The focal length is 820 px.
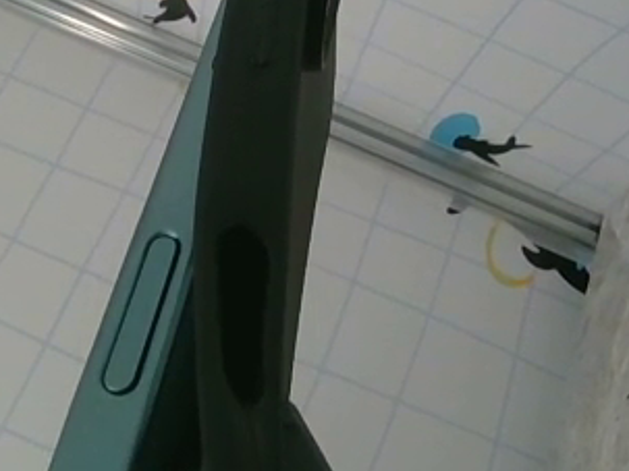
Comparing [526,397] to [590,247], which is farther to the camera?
[590,247]

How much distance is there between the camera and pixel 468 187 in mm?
865

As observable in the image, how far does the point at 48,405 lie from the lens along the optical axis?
0.726 metres

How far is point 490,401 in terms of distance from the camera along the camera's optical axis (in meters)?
0.816

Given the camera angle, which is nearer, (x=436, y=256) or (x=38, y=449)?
(x=38, y=449)

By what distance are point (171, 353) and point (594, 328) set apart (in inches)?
28.36

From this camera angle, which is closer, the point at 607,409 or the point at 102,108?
the point at 607,409

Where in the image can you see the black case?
[281,125]

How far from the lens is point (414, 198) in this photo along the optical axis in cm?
87.3

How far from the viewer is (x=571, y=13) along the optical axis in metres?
0.638

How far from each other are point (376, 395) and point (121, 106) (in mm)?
387

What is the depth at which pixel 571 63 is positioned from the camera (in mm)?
687

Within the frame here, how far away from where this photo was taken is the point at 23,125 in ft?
2.641

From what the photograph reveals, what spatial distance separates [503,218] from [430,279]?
0.108 m

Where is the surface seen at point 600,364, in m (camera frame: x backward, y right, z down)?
(-0.709, 0.234, 0.104)

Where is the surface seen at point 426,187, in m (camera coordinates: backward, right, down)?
(-0.879, 0.117, -0.052)

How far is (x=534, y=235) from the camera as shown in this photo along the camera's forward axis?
34.73 inches

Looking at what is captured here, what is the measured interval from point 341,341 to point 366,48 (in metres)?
0.281
